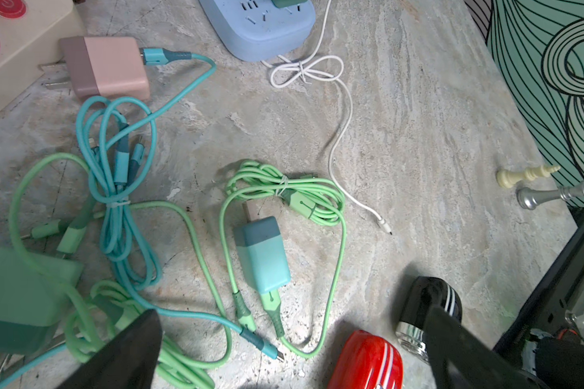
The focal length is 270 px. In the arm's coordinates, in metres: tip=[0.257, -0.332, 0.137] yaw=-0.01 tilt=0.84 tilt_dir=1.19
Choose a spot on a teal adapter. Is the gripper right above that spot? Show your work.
Teal adapter: at (263, 257)
Going straight down, the gripper lands at: (234, 284)
Gap right in the picture ≈ 0.013 m
Gap up in the picture ≈ 0.019 m
Picture right, in the arm's axes = (cos(yaw), sin(yaw)) = (cos(-0.01), sin(-0.01)) = (1.000, -0.010)
Picture up, in the arm's axes = (-sin(yaw), cos(yaw)) = (0.010, 1.000)
Move = gap right × picture right + gap up × picture up = 0.013 × (1.000, -0.010) + 0.019 × (0.010, 1.000) = (0.013, 0.019) m
Goal = tip + move = (0.257, -0.332) + (0.013, 0.019) = (0.270, -0.313) m
Distance to move = √(0.013² + 0.019²) = 0.023 m
Lined up (within 0.02 m)? 0.023 ≥ 0.02, so no
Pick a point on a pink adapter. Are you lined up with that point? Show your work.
Pink adapter: at (107, 66)
Going straight down, the gripper lands at: (234, 284)
Gap right in the picture ≈ -0.101 m
Gap up in the picture ≈ 0.139 m
Picture right, in the arm's axes = (cos(yaw), sin(yaw)) = (cos(-0.01), sin(-0.01)) = (1.000, -0.010)
Picture up, in the arm's axes = (-sin(yaw), cos(yaw)) = (0.010, 1.000)
Move = gap right × picture right + gap up × picture up = -0.101 × (1.000, -0.010) + 0.139 × (0.010, 1.000) = (-0.100, 0.140) m
Goal = tip + move = (0.257, -0.332) + (-0.100, 0.140) = (0.157, -0.192) m
Distance to move = √((-0.100)² + 0.140²) = 0.172 m
Lined up (within 0.02 m)? 0.172 ≥ 0.02, so no
